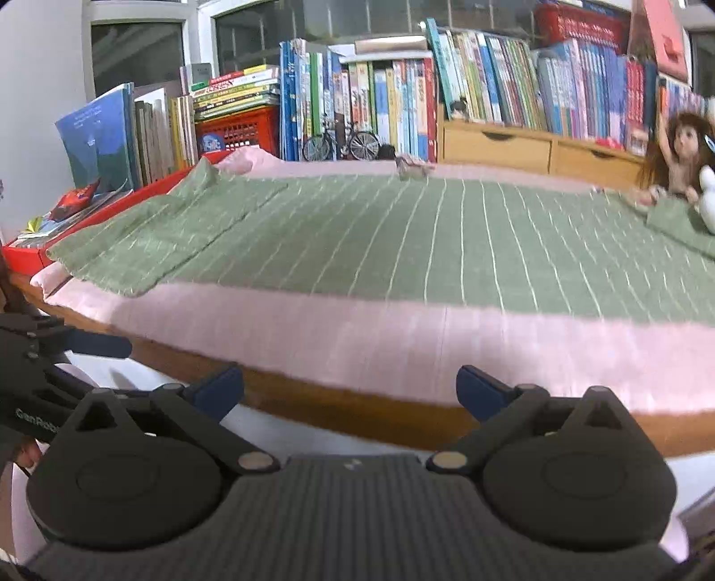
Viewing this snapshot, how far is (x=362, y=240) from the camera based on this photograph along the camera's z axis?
33.2 centimetres

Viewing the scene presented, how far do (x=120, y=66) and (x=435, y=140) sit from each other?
841 mm

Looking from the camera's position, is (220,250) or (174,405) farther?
(220,250)

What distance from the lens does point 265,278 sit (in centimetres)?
28.3

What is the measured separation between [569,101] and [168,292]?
2.492 ft

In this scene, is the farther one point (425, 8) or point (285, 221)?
point (425, 8)

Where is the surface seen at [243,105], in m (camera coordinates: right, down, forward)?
(-0.254, -0.412, 0.649)

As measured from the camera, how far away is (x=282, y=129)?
689 millimetres

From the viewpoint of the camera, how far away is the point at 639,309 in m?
0.204

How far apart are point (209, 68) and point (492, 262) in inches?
40.64

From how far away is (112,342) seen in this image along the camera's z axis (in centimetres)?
20.5

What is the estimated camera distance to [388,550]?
0.034 metres

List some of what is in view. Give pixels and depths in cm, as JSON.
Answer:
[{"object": "small crumpled greyish scrap", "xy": [414, 169], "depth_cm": 51.2}, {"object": "miniature black bicycle model", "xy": [342, 143], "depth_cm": 69.7}]

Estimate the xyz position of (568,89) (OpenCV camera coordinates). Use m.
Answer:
(0.437, -0.400, 0.485)

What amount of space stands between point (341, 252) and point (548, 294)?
0.190m

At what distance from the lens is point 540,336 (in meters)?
0.197

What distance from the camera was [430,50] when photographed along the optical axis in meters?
0.542
